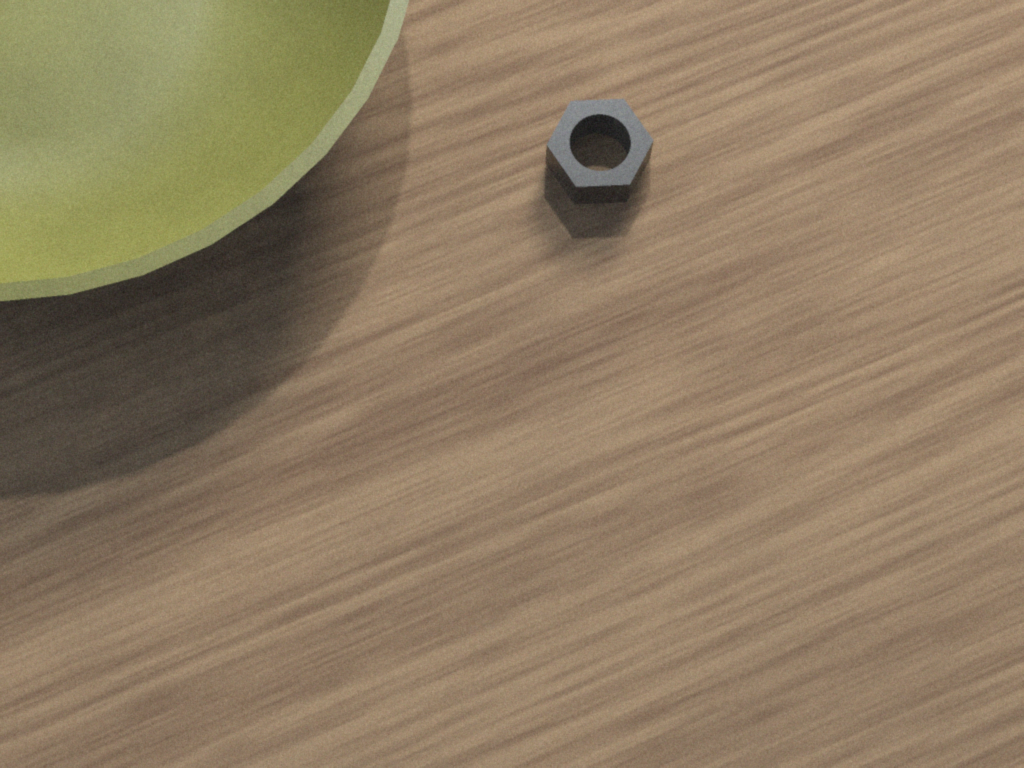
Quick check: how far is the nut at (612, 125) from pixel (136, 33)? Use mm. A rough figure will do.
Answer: It's about 86 millimetres.
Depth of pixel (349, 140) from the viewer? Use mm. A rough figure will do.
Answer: Roughly 400 millimetres.
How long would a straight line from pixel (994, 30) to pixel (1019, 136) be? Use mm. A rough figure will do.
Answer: approx 21 millimetres
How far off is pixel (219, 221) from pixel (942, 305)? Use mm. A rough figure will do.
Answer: About 125 millimetres.
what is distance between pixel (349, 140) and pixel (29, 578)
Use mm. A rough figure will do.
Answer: Roughly 94 millimetres in a straight line.
